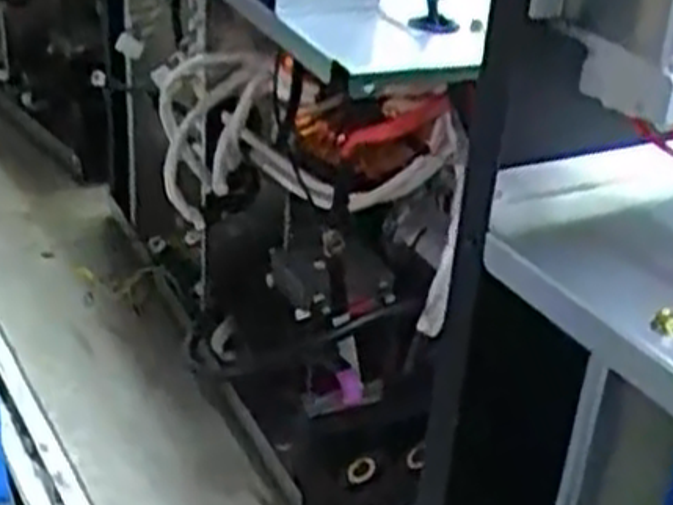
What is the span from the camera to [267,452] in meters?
0.755

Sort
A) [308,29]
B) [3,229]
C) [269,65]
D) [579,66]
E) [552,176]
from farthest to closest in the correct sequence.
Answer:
[3,229]
[269,65]
[308,29]
[552,176]
[579,66]

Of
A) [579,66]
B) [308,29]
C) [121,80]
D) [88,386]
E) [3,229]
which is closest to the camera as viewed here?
[579,66]

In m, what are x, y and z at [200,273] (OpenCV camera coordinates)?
(-0.118, 0.018, 0.939)

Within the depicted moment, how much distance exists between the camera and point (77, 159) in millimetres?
1265

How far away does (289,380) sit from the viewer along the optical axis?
72.8cm

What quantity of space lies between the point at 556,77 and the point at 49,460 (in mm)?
534

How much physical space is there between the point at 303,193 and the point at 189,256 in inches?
7.22

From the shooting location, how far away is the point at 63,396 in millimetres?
873

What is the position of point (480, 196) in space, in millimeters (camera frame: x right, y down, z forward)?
(54, -21, 415)

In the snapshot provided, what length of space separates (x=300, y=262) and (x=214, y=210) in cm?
8.0

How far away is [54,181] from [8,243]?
17.6 centimetres

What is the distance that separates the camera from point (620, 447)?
0.422 m

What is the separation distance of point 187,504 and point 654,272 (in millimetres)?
472

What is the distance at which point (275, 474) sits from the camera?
74.6cm

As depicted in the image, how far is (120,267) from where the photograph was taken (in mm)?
991

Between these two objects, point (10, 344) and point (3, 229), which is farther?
point (3, 229)

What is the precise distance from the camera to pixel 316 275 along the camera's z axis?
0.846m

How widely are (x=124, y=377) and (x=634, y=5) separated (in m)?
0.612

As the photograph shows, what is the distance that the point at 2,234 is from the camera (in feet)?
3.640

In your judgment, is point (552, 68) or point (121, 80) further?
point (121, 80)

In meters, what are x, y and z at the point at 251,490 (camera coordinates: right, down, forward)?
(-0.060, 0.167, 0.760)
